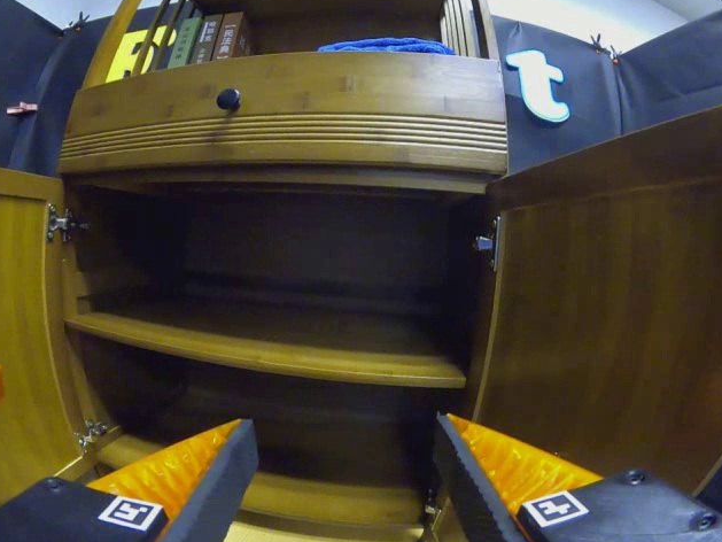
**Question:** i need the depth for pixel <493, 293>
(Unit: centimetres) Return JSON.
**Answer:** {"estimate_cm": 34}

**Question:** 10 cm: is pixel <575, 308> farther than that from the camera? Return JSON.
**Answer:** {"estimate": true}

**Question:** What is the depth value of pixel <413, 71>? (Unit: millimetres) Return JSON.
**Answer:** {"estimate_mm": 338}

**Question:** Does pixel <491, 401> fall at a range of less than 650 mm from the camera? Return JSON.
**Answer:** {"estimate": true}

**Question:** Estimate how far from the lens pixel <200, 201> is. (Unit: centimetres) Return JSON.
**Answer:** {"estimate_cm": 75}

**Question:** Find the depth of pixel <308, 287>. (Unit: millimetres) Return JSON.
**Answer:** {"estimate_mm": 759}

